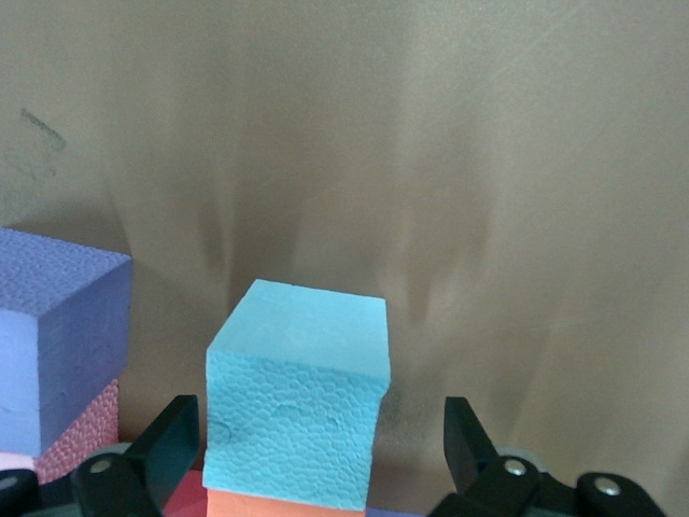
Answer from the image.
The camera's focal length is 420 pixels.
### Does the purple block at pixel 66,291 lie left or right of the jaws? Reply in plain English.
To center on the purple block at pixel 66,291, the arm must translate left.

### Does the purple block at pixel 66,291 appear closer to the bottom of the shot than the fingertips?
No.

